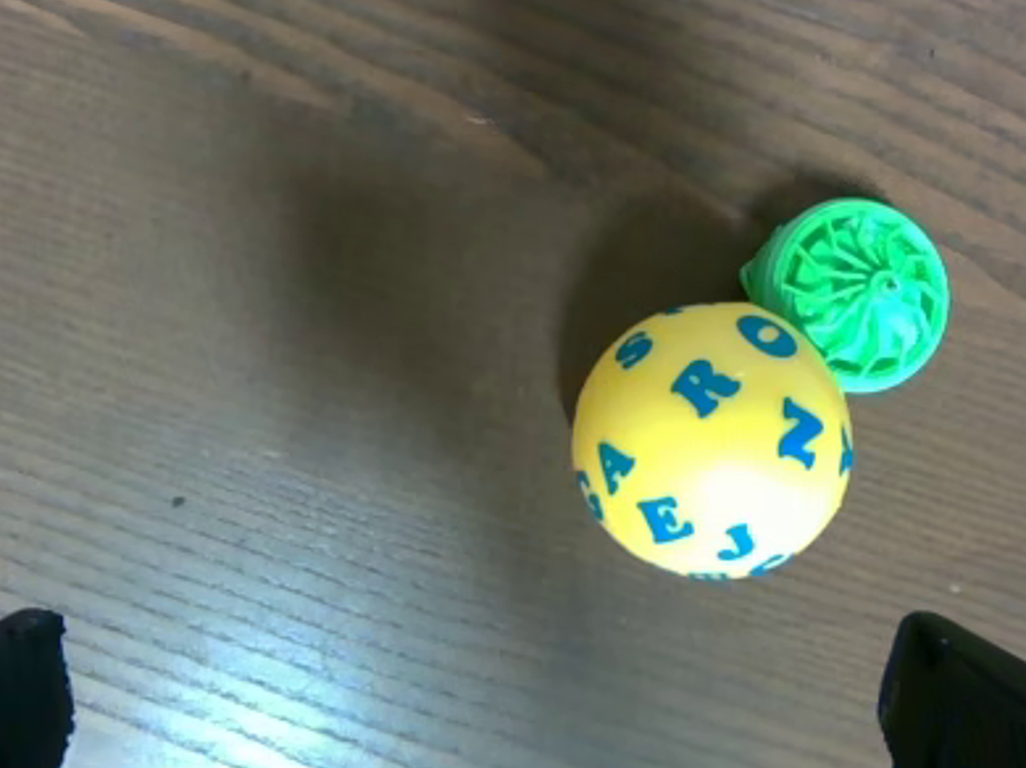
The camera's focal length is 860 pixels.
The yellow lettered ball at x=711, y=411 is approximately 61 mm in width.
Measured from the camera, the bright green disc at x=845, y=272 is 220 mm away.
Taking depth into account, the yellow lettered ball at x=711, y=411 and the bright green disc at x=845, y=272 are 69 mm apart.
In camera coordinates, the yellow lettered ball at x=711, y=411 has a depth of 181 mm.
